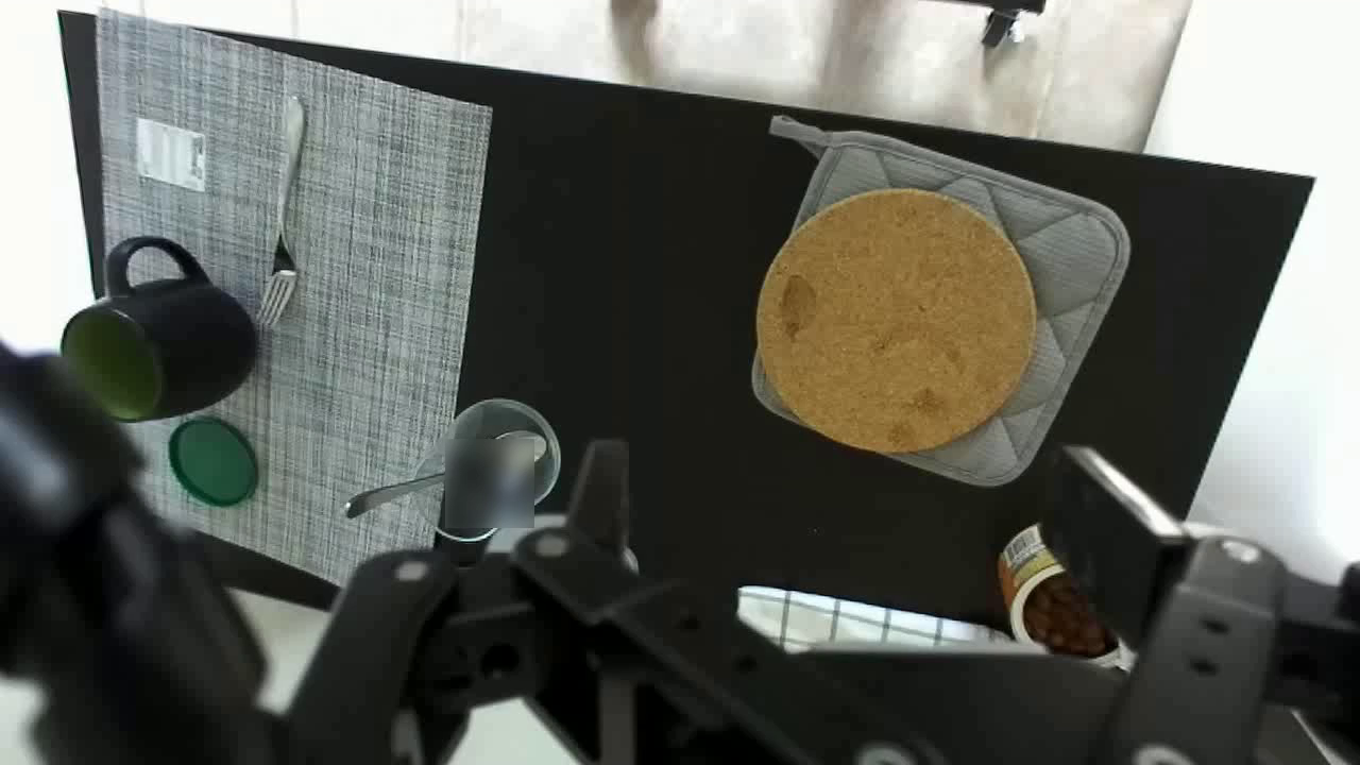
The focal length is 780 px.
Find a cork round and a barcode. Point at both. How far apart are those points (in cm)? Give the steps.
Cork round: pixel (895, 311), depth ~ 51.8 cm
Barcode: pixel (1022, 540), depth ~ 54.9 cm
Difference across the image ~ 18.6 cm
Depth difference = 54.9 - 51.8 = 3.1 cm
Distance = sqrt(difference across the image**2 + depth difference**2) = sqrt(18.6**2 + 3.1**2) = 18.9 cm
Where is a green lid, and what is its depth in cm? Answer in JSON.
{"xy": [215, 469], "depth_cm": 70.4}
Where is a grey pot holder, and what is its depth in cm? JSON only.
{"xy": [1069, 237], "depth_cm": 48.8}
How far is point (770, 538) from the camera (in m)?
0.611
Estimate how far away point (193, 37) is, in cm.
58.8
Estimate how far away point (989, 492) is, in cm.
55.7
